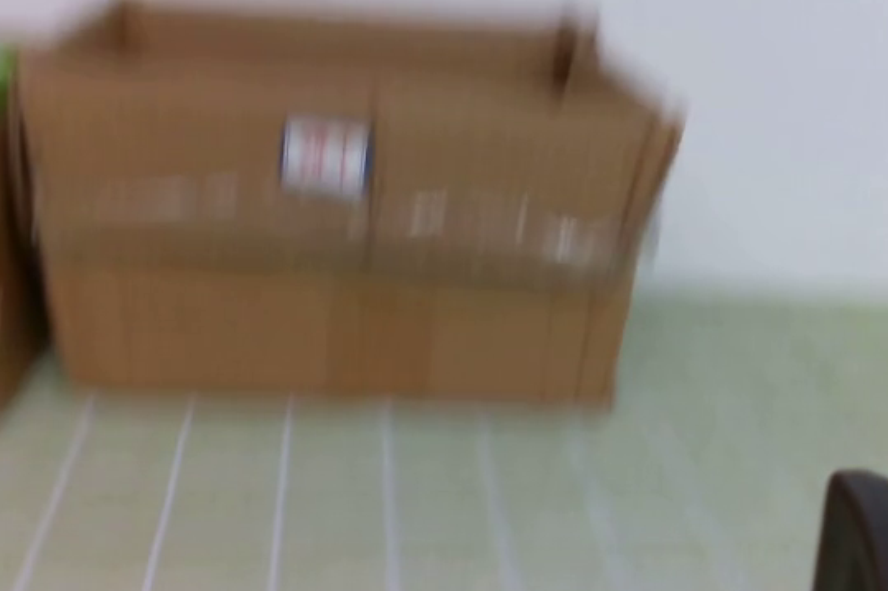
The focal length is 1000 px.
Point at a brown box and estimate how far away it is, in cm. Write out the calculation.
Pixel: (341, 203)
Edge pixels: (25, 186), (646, 218)
Span in the image = sqrt((646 - 25)^2 + (218 - 186)^2) = 622 px
True span ≈ 28.5 cm
Distance = focal length * true span / span in the image = 1000 * 28.5 / 622 = 45.8 cm
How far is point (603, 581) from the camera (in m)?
0.43
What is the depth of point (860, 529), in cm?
10.2
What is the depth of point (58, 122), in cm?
43.3
